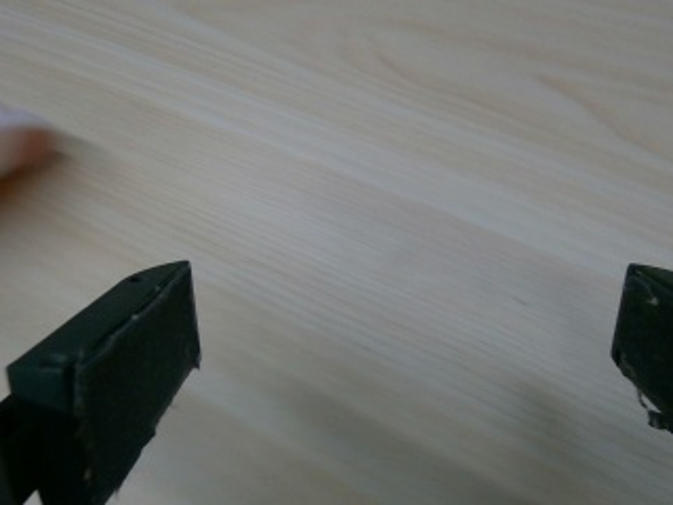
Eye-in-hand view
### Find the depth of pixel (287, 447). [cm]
11.8 cm

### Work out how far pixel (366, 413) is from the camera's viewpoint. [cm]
11.9 cm

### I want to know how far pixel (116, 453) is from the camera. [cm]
6.7 cm

